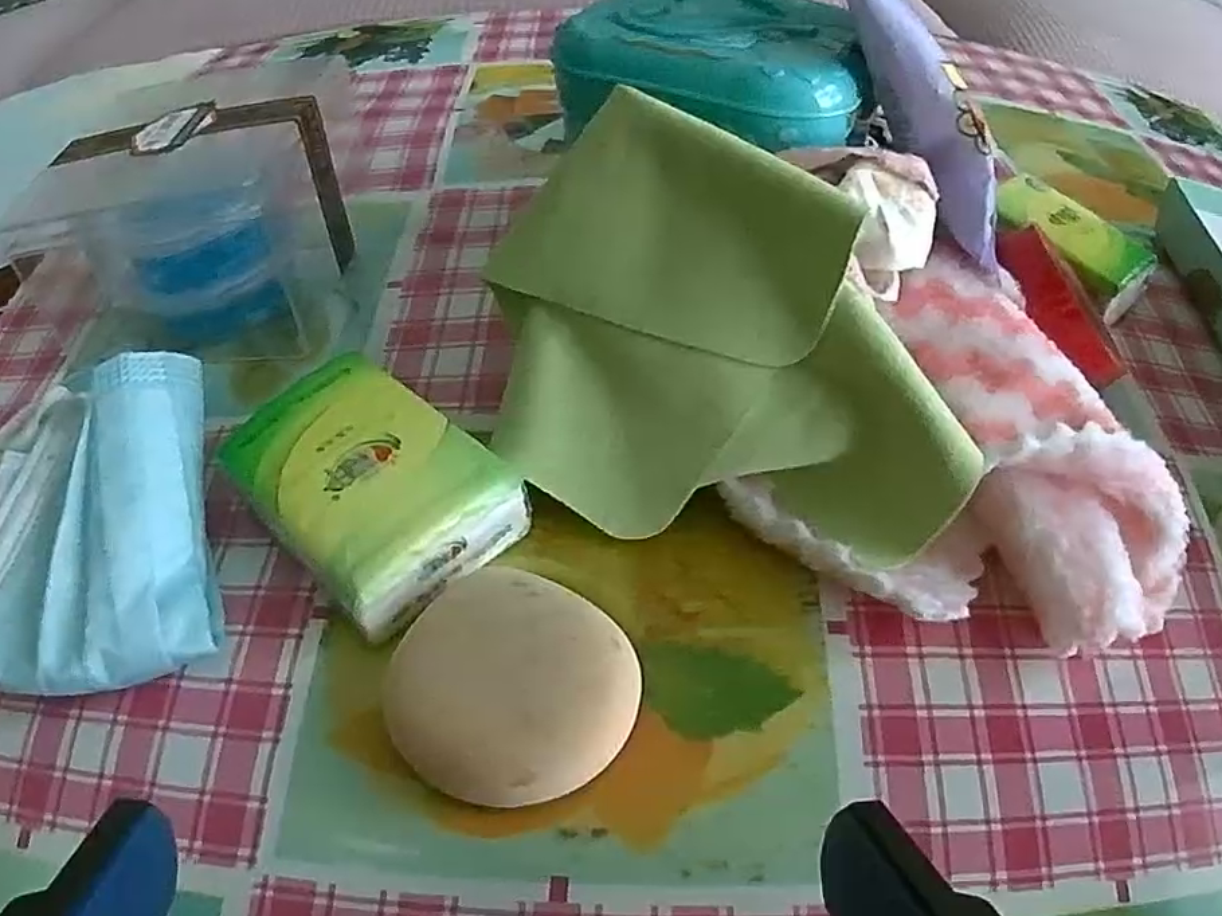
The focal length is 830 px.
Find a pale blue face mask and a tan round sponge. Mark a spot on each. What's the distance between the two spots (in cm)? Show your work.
Pale blue face mask: pixel (82, 586), depth ≈ 17.1 cm
Tan round sponge: pixel (514, 684), depth ≈ 15.7 cm
Offset in the image plane ≈ 9.9 cm
Depth offset = 17.1 - 15.7 = 1.4 cm
Total distance = √(offset in the image plane² + depth offset²) = √(9.9² + 1.4²) = 10.0 cm
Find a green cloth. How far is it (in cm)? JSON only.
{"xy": [694, 337], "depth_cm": 16.5}
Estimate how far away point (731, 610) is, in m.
0.178
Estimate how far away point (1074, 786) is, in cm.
14.4
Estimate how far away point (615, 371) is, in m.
0.176
